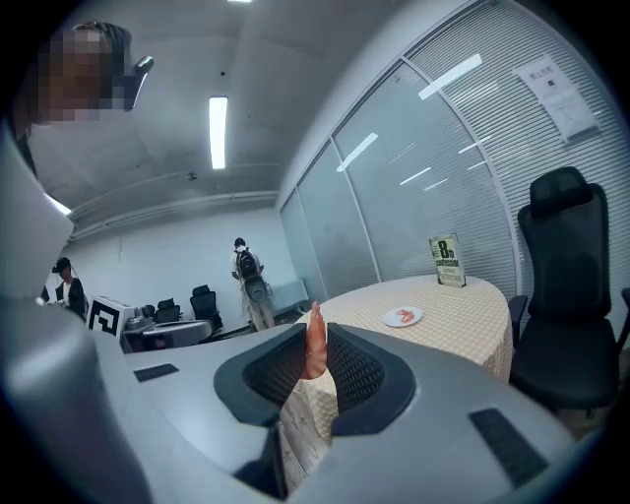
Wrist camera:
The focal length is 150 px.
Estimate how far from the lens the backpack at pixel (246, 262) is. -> 2.13 meters
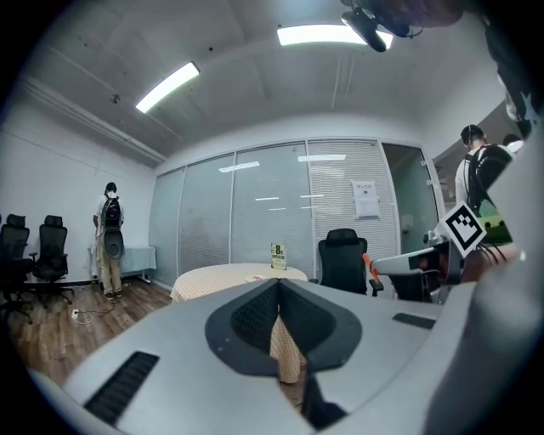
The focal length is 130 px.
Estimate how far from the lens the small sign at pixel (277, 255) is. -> 1.20 meters
